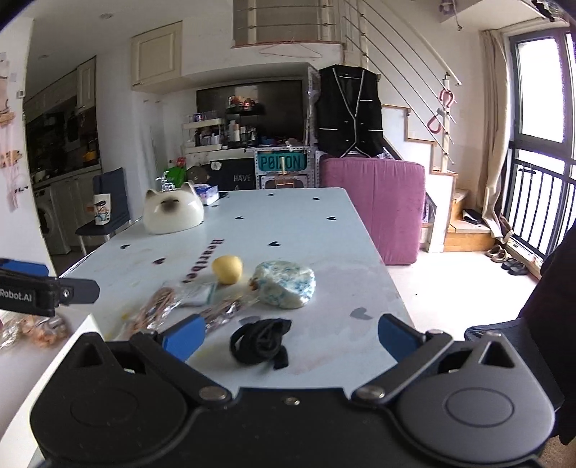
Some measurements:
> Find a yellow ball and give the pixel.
(227, 269)
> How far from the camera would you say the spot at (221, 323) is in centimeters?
33.1 centimeters
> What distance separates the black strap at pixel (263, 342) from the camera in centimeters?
27.2 centimeters
